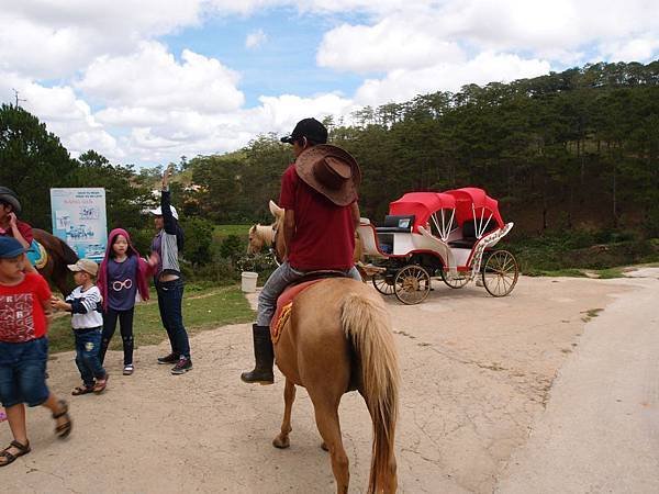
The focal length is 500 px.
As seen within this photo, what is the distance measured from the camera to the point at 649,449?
3.85 metres

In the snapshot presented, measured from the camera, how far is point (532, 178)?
35438 millimetres

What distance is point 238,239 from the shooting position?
18500 mm

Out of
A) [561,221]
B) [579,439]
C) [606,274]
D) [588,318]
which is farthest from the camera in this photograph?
[561,221]

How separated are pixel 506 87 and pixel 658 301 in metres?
41.7

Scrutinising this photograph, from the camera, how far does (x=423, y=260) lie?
10.6 m

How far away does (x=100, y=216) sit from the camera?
30.2 ft

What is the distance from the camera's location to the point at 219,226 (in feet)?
123

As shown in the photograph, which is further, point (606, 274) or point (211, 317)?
point (606, 274)

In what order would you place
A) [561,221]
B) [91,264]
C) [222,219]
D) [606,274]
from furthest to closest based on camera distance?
[222,219]
[561,221]
[606,274]
[91,264]

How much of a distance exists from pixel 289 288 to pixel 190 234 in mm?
15800

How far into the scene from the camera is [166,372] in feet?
18.6

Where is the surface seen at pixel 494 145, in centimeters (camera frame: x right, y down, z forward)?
(1091, -670, 3331)

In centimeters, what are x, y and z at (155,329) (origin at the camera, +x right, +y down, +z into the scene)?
(-270, 129, 783)

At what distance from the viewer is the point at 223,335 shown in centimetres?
745

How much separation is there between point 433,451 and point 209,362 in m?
3.15

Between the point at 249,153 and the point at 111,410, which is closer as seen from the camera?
the point at 111,410

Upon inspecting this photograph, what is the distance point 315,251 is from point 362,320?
745mm

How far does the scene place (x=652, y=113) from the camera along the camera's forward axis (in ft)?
99.7

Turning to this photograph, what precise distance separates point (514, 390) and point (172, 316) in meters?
3.73

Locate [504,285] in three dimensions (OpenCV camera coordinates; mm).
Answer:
(3890, 866, 11211)

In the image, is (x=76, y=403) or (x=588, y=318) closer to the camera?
(x=76, y=403)

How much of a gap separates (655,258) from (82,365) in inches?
862
